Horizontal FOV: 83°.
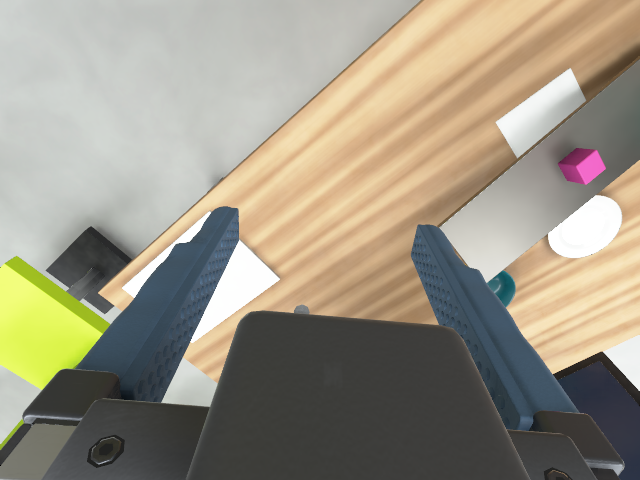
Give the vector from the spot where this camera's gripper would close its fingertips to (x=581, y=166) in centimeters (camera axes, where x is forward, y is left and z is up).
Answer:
(31.4, -34.4, 9.4)

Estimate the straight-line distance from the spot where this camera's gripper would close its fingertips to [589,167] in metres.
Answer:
0.48

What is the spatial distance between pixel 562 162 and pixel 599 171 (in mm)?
45

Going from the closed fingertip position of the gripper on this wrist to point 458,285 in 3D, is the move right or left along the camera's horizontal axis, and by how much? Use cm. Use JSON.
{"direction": "right", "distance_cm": 4.3}

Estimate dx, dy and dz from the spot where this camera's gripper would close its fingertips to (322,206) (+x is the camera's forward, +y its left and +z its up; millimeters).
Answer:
(524, -2, 60)

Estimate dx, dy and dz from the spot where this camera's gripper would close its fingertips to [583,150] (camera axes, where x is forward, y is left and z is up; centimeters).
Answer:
(32.6, -35.6, 11.8)

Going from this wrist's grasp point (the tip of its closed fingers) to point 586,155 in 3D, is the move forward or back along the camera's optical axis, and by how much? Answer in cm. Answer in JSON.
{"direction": "forward", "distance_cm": 31.5}

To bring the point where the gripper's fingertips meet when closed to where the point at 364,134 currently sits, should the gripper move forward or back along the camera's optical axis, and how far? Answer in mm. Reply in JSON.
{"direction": "forward", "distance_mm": 461}

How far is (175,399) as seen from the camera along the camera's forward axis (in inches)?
79.76

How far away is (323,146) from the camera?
641 millimetres

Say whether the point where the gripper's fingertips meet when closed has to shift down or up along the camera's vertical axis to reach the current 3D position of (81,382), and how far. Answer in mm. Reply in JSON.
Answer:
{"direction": "down", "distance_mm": 32}

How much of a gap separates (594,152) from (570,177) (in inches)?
1.68

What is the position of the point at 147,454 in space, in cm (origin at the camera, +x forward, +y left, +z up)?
(5.3, 2.5, -3.1)

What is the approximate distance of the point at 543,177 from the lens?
0.52 meters

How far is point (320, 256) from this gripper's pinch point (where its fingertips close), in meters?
0.57

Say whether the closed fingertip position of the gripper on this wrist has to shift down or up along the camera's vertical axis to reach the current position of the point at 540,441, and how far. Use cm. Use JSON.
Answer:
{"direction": "down", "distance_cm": 3.7}

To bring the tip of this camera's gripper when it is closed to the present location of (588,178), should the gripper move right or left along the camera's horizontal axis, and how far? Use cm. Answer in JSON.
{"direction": "right", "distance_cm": 35.9}

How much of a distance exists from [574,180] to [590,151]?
0.138ft

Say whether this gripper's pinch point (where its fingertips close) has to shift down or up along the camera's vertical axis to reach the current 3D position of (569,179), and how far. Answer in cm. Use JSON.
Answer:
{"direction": "up", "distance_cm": 8.2}

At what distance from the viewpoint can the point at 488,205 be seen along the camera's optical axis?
20.36 inches
